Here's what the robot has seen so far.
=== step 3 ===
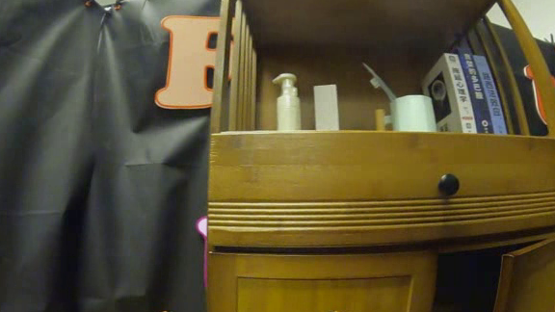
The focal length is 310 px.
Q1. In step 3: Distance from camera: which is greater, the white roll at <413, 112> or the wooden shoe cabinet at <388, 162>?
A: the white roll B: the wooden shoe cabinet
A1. A: the white roll

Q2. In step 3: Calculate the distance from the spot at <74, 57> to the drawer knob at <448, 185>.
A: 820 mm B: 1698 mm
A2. A: 820 mm

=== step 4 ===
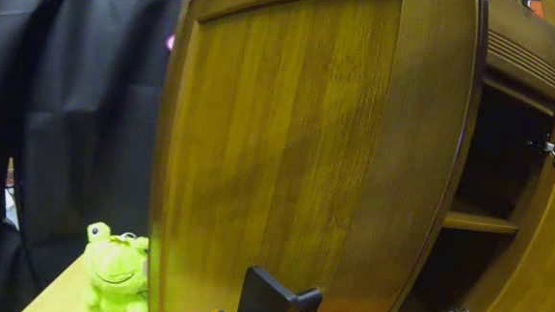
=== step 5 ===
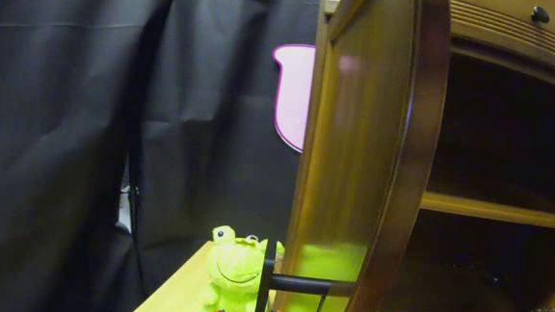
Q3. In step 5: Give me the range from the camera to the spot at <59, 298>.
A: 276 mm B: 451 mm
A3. B: 451 mm

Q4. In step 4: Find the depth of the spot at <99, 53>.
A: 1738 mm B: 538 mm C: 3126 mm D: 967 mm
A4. B: 538 mm

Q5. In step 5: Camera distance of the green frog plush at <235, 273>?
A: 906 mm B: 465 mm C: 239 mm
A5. B: 465 mm

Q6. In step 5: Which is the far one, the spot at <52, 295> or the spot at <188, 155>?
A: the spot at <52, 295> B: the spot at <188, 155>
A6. B: the spot at <188, 155>

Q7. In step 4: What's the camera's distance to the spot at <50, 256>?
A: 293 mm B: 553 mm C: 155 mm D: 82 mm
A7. B: 553 mm

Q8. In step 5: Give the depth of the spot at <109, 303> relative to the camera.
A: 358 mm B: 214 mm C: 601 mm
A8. C: 601 mm

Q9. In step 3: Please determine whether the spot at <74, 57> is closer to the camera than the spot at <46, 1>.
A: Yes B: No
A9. B: No

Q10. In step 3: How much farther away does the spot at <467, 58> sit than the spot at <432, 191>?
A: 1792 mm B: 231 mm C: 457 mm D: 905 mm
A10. B: 231 mm

